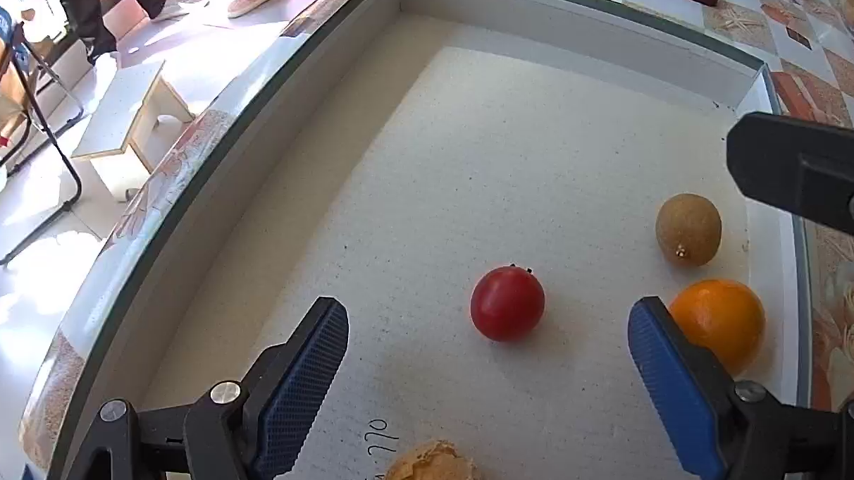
For a two-finger grasp, how wide is the small red tomato @ <506, 302>, in mm?
Answer: 22 mm.
